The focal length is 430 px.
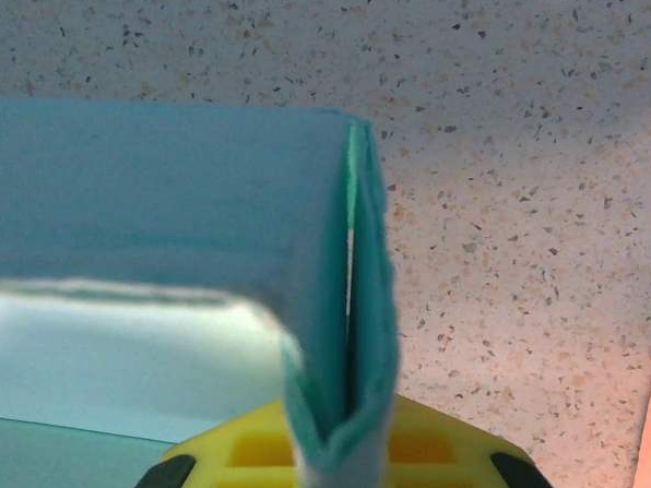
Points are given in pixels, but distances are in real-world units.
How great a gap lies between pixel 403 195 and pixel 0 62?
14.3 cm

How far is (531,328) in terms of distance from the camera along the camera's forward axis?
5.55 inches

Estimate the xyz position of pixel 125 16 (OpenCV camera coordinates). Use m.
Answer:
(-0.066, -0.075, 0.143)

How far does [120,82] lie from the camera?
0.144 meters

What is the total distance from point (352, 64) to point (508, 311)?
0.096 metres

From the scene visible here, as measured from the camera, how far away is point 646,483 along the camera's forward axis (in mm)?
139

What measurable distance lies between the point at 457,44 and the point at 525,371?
0.111 meters

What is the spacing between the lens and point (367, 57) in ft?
0.454

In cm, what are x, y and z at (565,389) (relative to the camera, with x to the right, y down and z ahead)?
(8.2, 4.9, 14.2)

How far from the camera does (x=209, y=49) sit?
0.465ft

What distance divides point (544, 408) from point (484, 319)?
0.124 feet

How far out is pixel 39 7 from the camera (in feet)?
0.473

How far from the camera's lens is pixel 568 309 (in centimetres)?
14.0

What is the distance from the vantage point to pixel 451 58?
0.137m

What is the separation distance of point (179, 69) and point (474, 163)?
10.2 cm

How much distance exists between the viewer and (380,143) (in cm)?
14.0

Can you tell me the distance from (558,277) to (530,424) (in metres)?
0.051

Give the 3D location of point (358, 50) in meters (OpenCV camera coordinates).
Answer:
(0.011, -0.062, 0.138)
